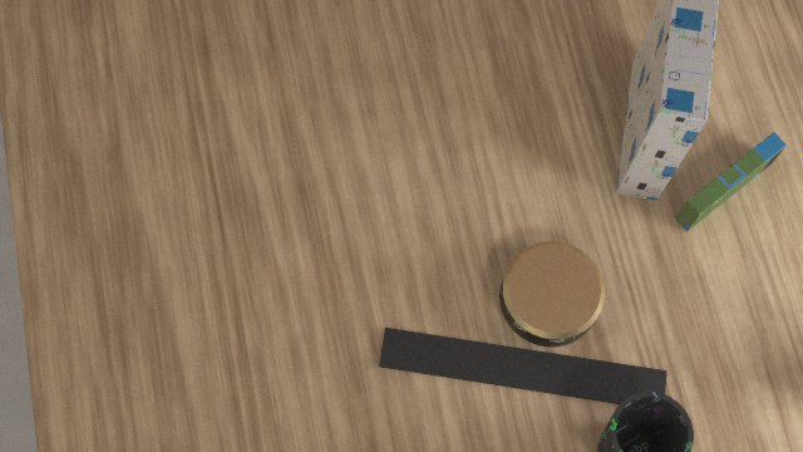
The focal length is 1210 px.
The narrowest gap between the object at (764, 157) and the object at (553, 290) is 9.3 cm.
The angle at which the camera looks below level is 70 deg.
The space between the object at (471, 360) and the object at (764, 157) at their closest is 12.7 cm.
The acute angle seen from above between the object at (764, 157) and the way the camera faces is 47 deg.
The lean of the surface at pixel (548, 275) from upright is 90 deg.
